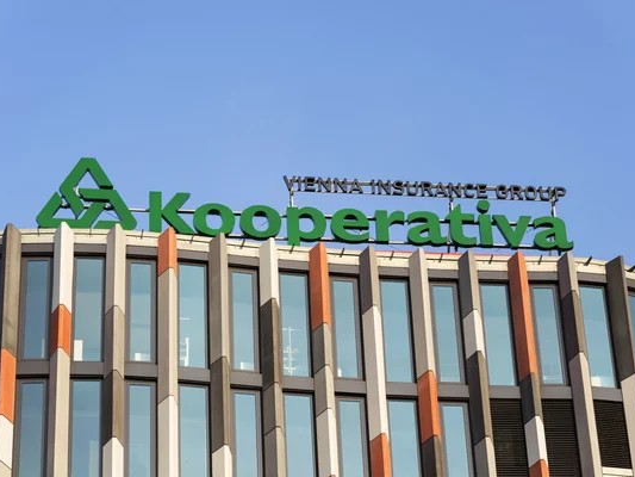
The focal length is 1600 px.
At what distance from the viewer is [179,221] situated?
7735 cm

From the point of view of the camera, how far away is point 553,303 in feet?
256

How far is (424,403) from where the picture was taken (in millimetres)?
73830

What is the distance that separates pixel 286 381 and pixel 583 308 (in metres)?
15.5

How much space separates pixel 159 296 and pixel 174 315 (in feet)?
3.93

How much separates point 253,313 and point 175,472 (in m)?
9.28

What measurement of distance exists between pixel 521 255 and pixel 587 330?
16.0 feet

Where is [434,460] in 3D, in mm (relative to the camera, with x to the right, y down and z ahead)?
(5287, 10062, 72331)

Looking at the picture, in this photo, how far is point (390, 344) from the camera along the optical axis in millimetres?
75825

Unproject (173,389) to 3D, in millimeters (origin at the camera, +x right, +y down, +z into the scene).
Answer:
(-6410, 6701, 70979)

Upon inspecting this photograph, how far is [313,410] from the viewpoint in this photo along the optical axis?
73.0 m

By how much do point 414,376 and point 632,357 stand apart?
10.7m

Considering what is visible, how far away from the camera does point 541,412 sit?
245 feet

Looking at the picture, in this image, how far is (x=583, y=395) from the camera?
7485 cm

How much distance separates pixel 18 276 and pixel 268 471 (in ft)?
47.8

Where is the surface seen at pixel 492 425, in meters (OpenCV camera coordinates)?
(8.15, 8.68, 74.34)

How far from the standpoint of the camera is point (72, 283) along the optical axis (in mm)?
73150

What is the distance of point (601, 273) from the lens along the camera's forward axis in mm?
78860
